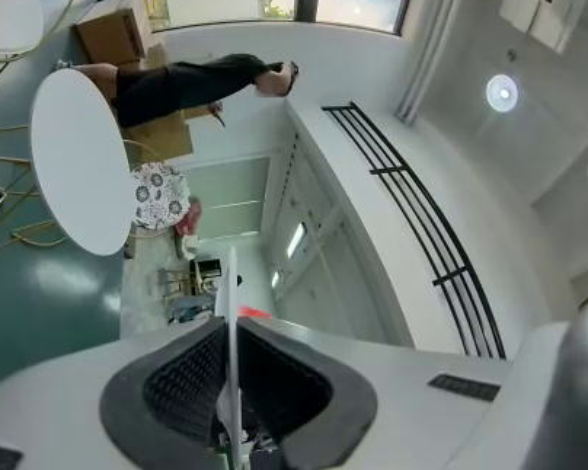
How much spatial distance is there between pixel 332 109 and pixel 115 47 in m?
3.254

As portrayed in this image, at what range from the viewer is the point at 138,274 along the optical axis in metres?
2.459

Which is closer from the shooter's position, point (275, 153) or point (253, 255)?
point (275, 153)

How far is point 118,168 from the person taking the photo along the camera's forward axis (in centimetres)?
52.7

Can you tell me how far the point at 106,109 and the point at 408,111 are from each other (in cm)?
475.3

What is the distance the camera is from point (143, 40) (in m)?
1.098

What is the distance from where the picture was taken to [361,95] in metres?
3.539

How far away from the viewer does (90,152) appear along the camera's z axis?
37.3 centimetres

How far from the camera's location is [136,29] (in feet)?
3.129

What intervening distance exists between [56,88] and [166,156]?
133.57 inches

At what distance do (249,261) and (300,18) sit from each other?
5.595 metres

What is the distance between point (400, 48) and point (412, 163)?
6.384ft

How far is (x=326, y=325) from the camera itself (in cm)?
396.0

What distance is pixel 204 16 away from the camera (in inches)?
72.00

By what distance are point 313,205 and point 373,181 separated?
131.1cm

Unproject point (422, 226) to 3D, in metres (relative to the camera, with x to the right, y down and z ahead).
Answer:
(1.534, -0.078, 2.600)

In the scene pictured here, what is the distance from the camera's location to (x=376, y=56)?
9.648 ft

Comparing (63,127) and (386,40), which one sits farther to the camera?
(386,40)

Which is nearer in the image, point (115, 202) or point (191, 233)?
point (115, 202)

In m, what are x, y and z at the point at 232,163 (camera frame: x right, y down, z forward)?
(-1.129, -1.358, 3.901)

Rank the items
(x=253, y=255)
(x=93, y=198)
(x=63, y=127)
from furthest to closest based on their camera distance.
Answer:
(x=253, y=255) → (x=93, y=198) → (x=63, y=127)

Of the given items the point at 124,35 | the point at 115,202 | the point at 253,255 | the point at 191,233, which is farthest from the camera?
the point at 253,255

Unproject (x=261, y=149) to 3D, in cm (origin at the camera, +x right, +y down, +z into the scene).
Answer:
(-55.2, -158.2, 384.2)
